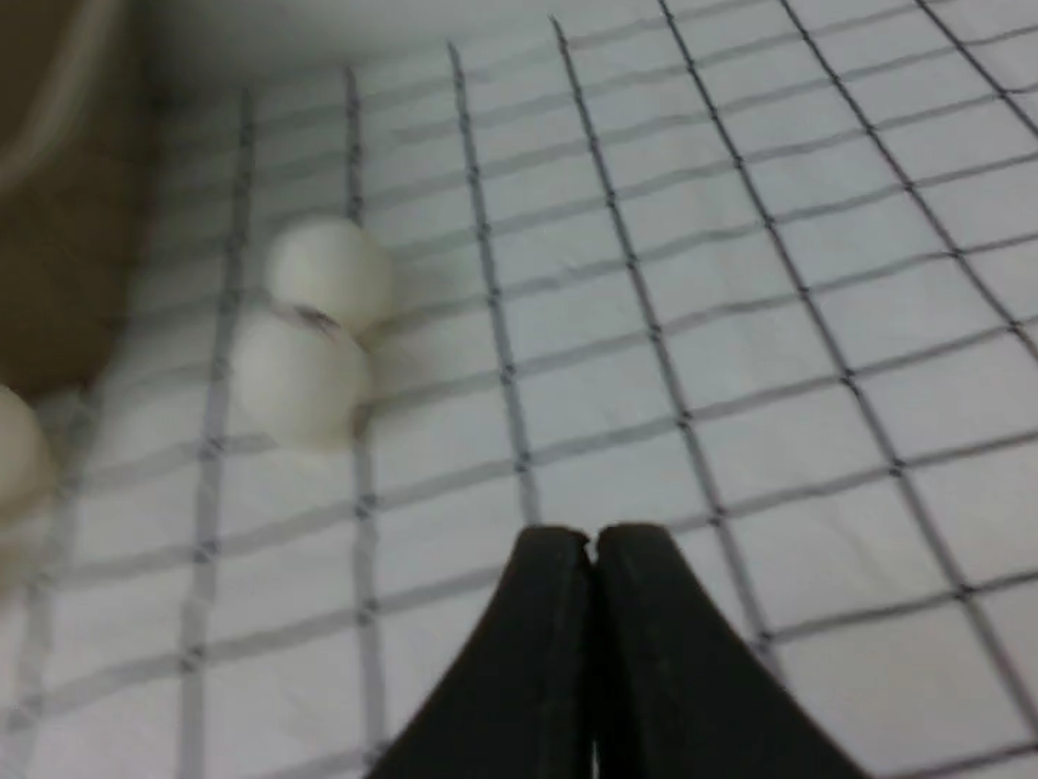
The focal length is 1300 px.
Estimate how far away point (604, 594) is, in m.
0.100
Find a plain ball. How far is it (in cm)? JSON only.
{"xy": [328, 261], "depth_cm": 41.4}
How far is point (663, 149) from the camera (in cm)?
48.8
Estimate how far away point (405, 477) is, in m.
0.380
